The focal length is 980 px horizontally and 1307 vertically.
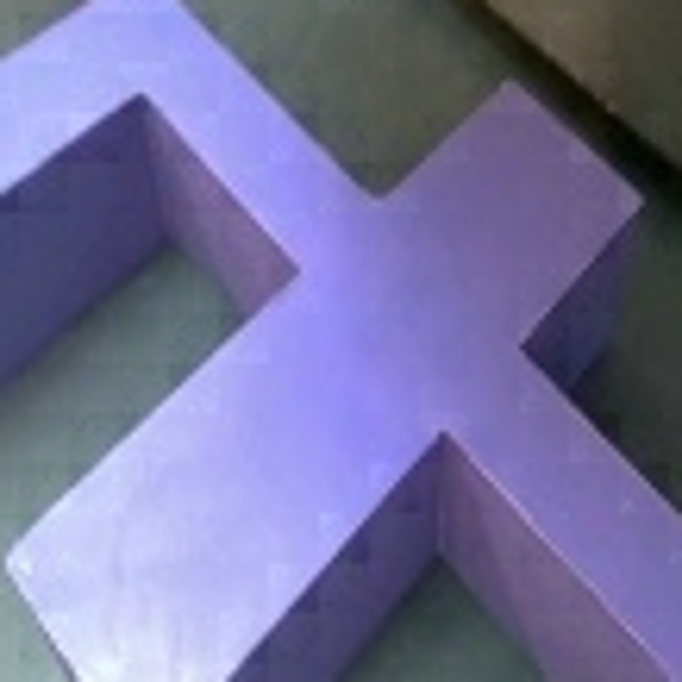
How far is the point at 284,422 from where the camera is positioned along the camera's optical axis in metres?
0.143

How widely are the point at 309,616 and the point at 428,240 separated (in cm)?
4.9

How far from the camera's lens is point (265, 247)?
16.3 cm

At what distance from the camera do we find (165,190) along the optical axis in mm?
188

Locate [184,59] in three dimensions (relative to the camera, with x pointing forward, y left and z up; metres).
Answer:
(0.177, 0.027, 0.037)

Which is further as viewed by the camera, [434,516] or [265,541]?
[434,516]

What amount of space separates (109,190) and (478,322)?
72mm

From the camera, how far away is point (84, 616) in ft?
0.430

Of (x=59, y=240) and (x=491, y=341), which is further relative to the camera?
(x=59, y=240)

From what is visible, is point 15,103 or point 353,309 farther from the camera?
point 15,103

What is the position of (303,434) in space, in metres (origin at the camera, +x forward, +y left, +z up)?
(0.142, 0.005, -0.010)

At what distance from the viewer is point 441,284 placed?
0.152m

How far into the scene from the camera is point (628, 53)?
0.641 ft

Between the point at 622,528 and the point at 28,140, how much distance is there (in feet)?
0.350

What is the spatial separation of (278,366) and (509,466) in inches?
1.41

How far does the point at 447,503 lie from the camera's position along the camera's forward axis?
0.152 m

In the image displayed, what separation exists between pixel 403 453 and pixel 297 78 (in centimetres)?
9.7

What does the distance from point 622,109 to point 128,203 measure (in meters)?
0.099

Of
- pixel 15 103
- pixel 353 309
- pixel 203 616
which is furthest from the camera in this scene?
pixel 15 103

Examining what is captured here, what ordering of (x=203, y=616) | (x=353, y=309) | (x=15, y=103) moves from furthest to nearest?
1. (x=15, y=103)
2. (x=353, y=309)
3. (x=203, y=616)

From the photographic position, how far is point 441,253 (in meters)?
0.155

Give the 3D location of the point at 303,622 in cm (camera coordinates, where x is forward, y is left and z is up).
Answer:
(13.6, 0.5, -2.9)

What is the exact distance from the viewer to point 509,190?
161 millimetres
